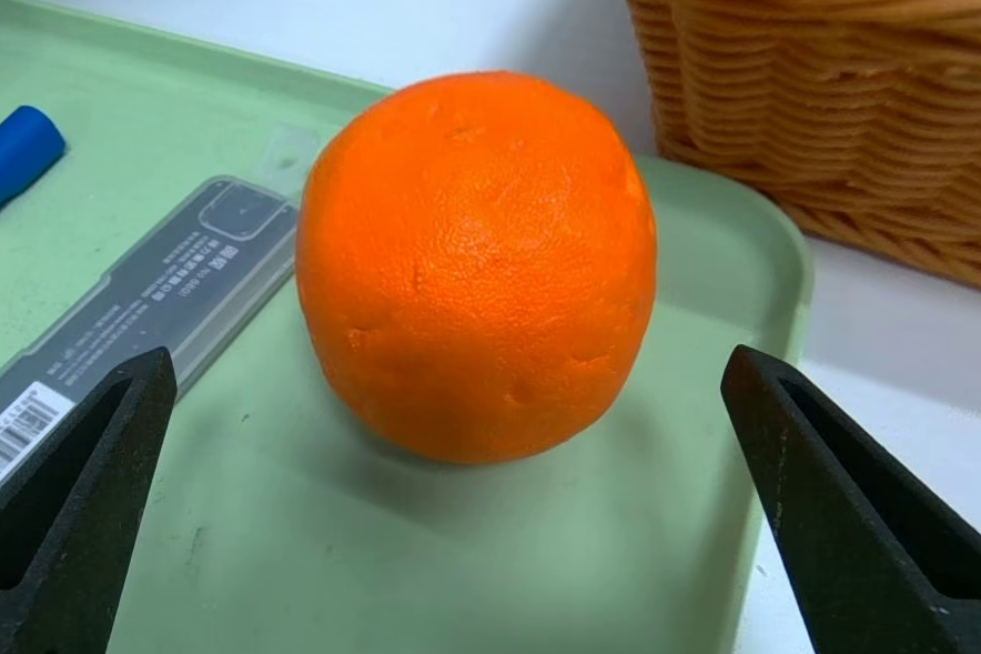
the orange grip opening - 6.5 cm
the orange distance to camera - 11.6 cm
